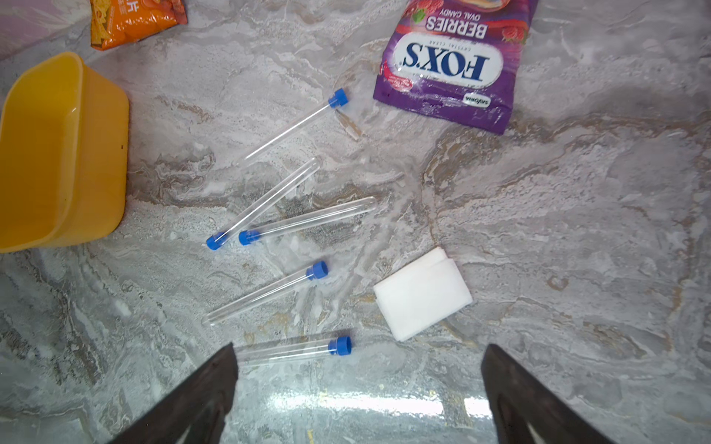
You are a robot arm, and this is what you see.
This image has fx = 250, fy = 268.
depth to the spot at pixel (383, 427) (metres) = 0.228
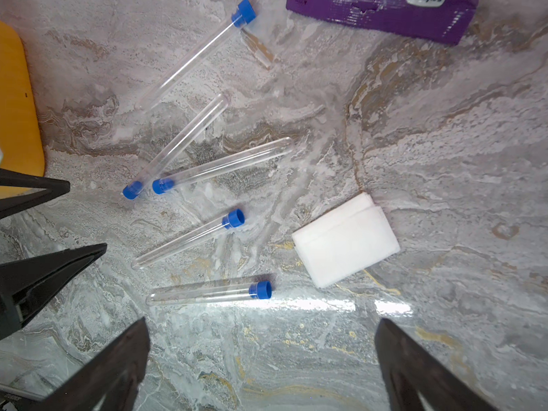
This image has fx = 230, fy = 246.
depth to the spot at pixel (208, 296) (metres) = 0.252
